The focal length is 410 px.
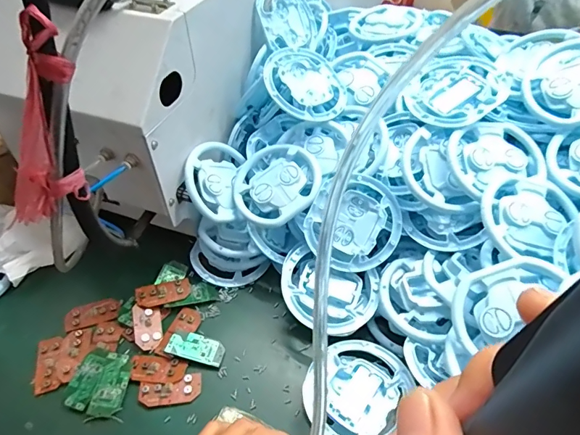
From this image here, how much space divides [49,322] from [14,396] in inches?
3.24

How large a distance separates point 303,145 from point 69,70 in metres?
0.302

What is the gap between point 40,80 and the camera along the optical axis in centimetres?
23.0

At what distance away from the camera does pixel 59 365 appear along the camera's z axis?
0.434 m

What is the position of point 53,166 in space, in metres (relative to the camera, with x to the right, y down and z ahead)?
(-0.152, -0.033, 0.263)

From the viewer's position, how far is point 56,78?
0.226 metres

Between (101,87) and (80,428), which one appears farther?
(101,87)

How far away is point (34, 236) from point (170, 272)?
17.7 cm

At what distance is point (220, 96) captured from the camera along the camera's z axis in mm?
498

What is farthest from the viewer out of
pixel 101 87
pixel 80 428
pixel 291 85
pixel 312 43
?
pixel 312 43

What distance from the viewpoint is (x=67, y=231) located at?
1.753 feet

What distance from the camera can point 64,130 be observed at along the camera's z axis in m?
0.248

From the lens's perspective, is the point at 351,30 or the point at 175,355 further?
the point at 351,30

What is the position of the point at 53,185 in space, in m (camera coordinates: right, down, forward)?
(-0.154, -0.021, 0.266)

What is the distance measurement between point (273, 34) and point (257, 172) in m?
0.188

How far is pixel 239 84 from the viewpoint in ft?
1.744

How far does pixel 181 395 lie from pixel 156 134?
0.263 metres

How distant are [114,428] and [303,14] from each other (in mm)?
552

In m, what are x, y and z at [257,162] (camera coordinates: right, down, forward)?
(-0.040, -0.067, 0.502)

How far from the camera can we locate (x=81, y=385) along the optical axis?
41.8cm

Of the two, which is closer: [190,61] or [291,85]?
[190,61]

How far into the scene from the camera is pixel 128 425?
0.398 metres

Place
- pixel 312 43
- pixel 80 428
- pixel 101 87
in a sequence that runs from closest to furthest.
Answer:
pixel 80 428
pixel 101 87
pixel 312 43
